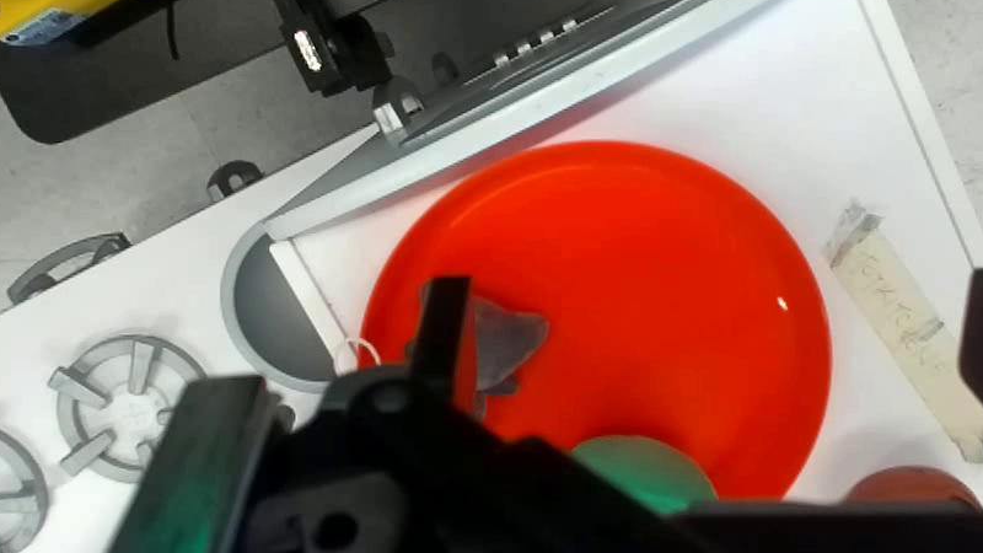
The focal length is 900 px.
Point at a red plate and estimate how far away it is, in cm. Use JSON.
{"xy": [602, 235], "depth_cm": 35.2}
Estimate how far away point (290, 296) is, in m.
0.77
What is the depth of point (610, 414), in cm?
36.5
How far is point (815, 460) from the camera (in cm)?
38.5
